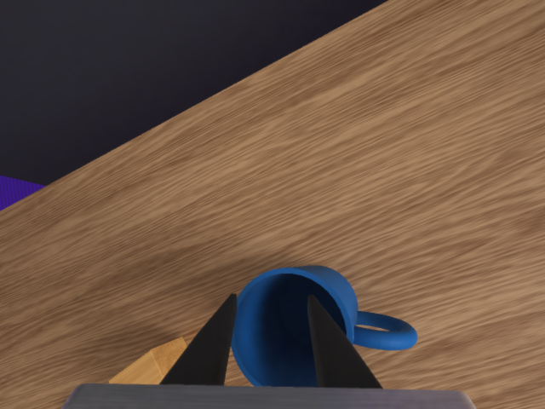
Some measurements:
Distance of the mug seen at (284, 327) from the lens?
0.269 m

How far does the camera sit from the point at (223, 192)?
0.314 m

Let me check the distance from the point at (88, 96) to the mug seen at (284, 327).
0.608 m

